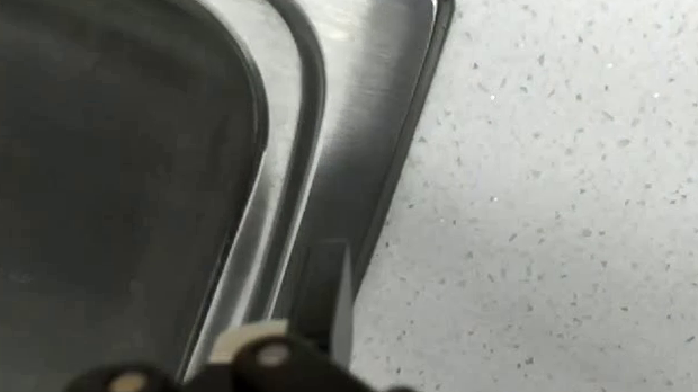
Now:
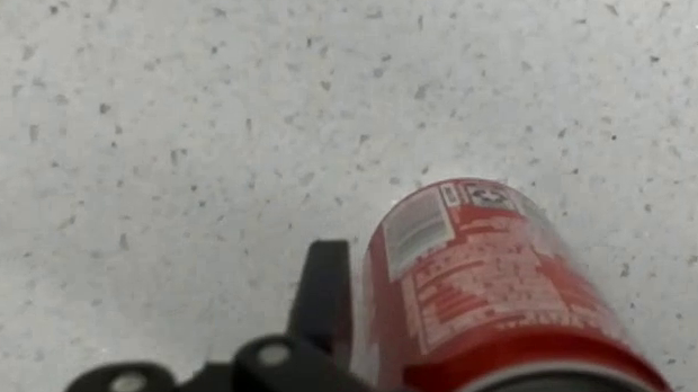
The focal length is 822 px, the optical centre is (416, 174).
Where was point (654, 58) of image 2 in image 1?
out of view
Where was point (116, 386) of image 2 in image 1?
on the gripper
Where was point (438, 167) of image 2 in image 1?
out of view
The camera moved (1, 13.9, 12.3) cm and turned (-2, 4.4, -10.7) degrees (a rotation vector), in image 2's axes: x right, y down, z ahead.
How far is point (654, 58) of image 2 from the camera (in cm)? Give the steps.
In image 1: out of view, so can't triangulate
Depth by eye ≈ 22.4 cm
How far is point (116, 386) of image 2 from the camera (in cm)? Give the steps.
In image 1: it moves with the camera, so can't triangulate
Depth by eye ≈ 10.6 cm
